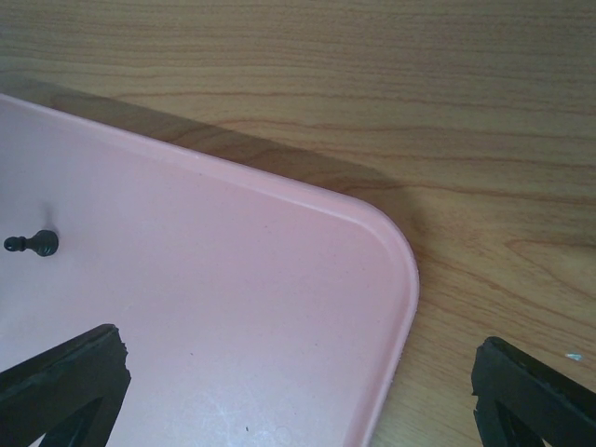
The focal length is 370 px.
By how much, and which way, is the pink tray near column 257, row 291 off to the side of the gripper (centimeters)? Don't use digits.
Left two centimetres.
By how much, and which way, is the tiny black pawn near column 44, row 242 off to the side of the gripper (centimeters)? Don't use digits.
Left fifteen centimetres.
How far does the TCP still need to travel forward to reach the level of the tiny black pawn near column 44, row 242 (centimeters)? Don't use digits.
Eleven centimetres.
